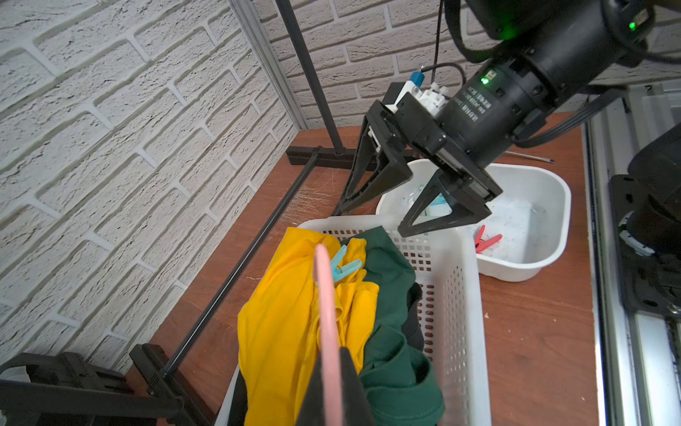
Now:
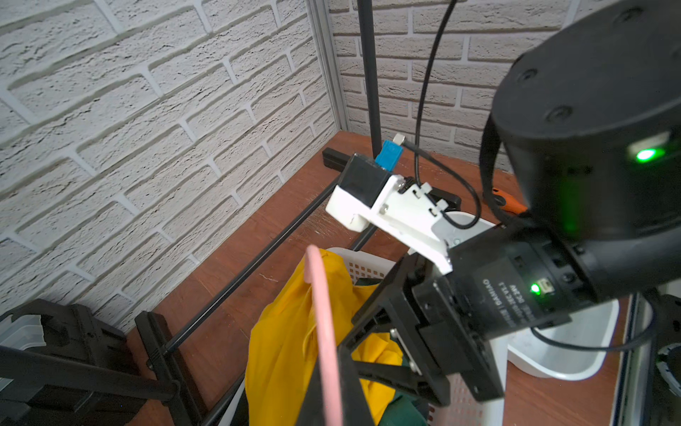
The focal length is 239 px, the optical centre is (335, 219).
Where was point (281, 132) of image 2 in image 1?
[242, 143]
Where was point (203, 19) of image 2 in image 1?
[138, 50]
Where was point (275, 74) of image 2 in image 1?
[222, 89]
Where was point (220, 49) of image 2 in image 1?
[162, 75]
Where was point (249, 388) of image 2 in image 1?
[242, 363]
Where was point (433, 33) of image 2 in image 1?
[356, 12]
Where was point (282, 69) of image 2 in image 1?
[229, 83]
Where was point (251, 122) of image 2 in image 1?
[209, 138]
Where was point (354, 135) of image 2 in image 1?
[314, 130]
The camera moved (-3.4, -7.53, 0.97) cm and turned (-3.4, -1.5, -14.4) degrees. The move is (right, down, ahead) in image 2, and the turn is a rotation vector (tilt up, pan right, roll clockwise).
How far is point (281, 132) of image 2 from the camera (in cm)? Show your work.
Match in image 1: (242, 143)
Lens distortion: small
Without the rotation = (242, 143) rotated by (3.4, 1.5, 14.4) degrees = (271, 107)
Disparity in y = 107 − 132 = -25 px
Pixels from centre = 107 − 219 = -112 px
Depth = (focal length × move down − pixels from centre × move ahead) ÷ disparity = (239 × (-7.53) − (-112) × 0.97) ÷ (-25) = (-1799.67 − (-108.64)) ÷ (-25) = -1691.03 ÷ (-25) = 67.6 cm
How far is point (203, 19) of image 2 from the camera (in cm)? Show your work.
Match in image 1: (138, 50)
Lens distortion: small, but non-square pixels can throw off triangulation
Depth by eye ≈ 45.4 cm
